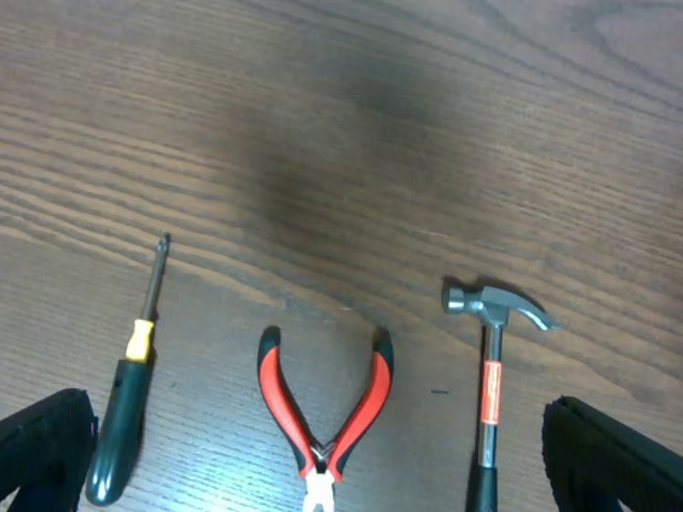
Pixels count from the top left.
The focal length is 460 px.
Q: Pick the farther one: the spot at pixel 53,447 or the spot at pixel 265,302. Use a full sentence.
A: Between the spot at pixel 53,447 and the spot at pixel 265,302, the greater distance from the camera belongs to the spot at pixel 265,302.
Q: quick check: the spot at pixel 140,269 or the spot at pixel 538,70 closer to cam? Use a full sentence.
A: Checking the spot at pixel 140,269 against the spot at pixel 538,70, the one with less depth is the spot at pixel 140,269.
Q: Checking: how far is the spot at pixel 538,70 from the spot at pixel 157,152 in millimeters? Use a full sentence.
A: The segment joining the spot at pixel 538,70 and the spot at pixel 157,152 has a length of 264 mm.
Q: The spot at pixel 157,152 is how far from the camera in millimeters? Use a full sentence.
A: The depth of the spot at pixel 157,152 is 291 mm.
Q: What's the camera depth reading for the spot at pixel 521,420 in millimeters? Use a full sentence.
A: The spot at pixel 521,420 is at a depth of 281 mm.
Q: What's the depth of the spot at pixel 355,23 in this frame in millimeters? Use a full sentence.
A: The camera sees the spot at pixel 355,23 at a depth of 319 mm.
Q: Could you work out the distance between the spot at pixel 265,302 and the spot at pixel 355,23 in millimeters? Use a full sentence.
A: From the spot at pixel 265,302 to the spot at pixel 355,23 it is 201 mm.
